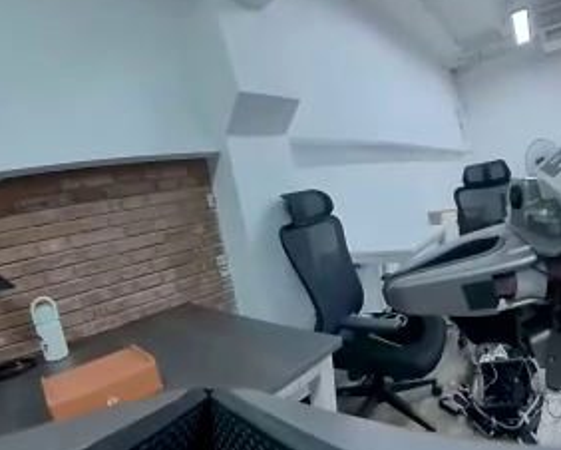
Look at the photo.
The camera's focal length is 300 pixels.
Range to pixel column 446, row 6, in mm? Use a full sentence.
Pixel column 446, row 6 is at a depth of 3591 mm.
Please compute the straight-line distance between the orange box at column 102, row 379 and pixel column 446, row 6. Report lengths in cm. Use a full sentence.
Measured in 3D, the distance from the orange box at column 102, row 379 to pixel column 446, row 6 is 533.5 cm.
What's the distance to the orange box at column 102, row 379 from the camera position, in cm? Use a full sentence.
From the lens, the orange box at column 102, row 379 is about 51.7 cm away.
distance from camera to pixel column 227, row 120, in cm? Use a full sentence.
The range from the camera to pixel column 227, row 120 is 132.6 cm.
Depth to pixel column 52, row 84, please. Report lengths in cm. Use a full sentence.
From where the picture was taken, pixel column 52, row 84 is about 87.8 cm away.
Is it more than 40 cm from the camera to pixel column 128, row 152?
yes
